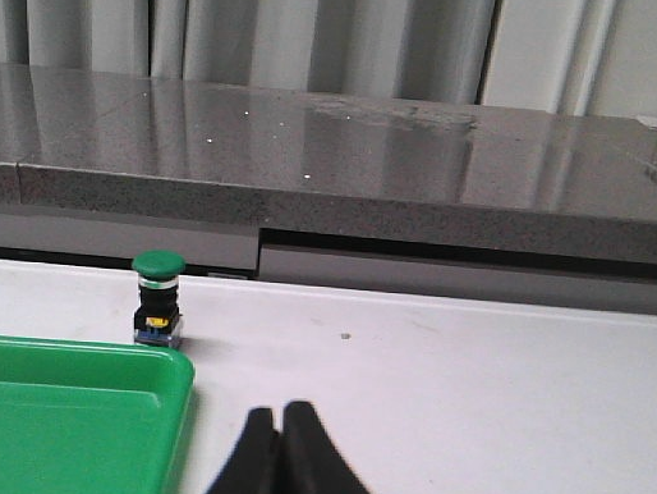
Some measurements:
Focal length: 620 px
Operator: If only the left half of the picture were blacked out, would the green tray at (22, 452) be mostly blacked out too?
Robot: yes
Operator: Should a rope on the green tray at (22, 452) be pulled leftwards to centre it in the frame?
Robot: no
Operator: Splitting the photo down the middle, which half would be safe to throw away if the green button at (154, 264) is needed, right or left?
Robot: right
